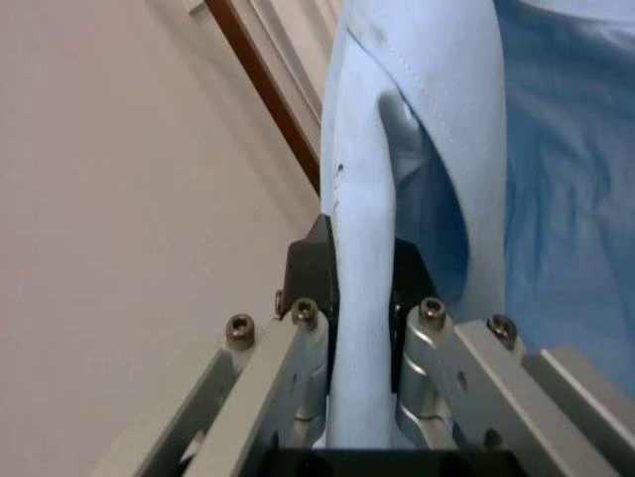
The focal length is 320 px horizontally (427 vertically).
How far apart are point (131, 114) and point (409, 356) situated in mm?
572

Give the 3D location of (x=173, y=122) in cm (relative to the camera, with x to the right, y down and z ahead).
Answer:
(-26.0, -16.4, 59.2)

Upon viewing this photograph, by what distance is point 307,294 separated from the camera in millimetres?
102

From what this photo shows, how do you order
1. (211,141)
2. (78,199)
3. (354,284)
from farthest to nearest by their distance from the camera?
(211,141), (78,199), (354,284)

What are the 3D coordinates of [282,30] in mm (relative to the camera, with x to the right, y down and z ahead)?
(-96, -485, 983)

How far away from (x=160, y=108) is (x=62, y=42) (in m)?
0.148

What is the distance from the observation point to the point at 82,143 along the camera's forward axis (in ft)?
1.483

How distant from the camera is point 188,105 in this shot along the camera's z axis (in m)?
0.636

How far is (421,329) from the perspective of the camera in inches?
3.65

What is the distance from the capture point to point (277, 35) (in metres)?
0.988

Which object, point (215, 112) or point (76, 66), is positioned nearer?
point (76, 66)

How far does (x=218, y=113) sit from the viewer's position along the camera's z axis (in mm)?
703

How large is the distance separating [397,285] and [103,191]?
48.1cm

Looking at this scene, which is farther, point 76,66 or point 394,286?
point 76,66

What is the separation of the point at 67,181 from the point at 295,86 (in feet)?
2.403

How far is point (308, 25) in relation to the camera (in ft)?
3.196

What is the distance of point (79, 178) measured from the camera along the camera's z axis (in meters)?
0.435

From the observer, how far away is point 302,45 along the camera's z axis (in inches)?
39.47

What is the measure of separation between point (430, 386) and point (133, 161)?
21.02 inches

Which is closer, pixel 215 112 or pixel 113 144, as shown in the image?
pixel 113 144

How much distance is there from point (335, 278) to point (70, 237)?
17.28 inches

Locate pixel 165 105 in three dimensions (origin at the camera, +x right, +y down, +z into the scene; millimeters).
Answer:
(-274, -187, 590)

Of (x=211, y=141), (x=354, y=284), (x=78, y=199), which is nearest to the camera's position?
(x=354, y=284)
